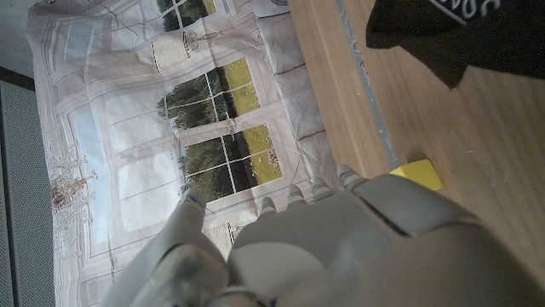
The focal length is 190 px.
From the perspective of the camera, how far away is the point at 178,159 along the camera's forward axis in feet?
1.59

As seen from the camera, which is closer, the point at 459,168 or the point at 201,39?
the point at 459,168

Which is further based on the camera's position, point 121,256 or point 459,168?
point 121,256

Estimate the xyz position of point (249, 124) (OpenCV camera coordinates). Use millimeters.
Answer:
(-54, -85, 524)

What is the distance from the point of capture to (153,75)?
57.4 cm

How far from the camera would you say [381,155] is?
25.3 centimetres

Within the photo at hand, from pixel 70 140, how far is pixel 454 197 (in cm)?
84.5

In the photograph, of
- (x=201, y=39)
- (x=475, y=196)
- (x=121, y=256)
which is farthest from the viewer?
(x=201, y=39)

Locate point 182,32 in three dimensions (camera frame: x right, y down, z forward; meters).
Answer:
(-0.275, -0.370, 0.607)

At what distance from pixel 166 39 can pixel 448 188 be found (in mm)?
749

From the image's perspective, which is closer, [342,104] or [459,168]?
[459,168]

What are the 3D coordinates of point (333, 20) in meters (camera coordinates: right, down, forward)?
(0.098, -0.193, 0.287)

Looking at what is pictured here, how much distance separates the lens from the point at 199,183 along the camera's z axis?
471mm

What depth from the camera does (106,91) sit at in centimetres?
54.9

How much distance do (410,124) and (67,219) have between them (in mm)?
836

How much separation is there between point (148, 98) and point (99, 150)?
18.7 centimetres

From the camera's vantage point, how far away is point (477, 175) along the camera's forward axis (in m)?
0.13

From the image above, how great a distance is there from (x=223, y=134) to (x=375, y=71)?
0.39m

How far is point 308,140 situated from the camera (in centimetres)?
50.4

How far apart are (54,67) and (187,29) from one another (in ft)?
1.41

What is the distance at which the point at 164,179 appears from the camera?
47.7 centimetres

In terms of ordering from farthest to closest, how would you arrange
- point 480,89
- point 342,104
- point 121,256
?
point 121,256 → point 342,104 → point 480,89

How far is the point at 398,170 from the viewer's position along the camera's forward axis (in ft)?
0.59
